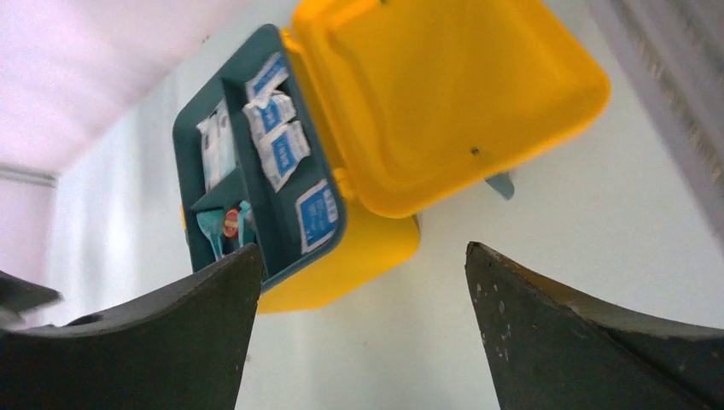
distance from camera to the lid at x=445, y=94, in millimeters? Somewhere near 254 millimeters.
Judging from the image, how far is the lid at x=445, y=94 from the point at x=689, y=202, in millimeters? About 172 millimeters, straight-line.
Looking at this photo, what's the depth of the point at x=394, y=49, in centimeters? I'd estimate 28.2 centimeters.
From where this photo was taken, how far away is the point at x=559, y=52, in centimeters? I'd estimate 22.0 centimeters.
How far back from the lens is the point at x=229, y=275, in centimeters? I'd say 11.2 centimeters.
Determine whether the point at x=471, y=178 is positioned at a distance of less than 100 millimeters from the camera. no
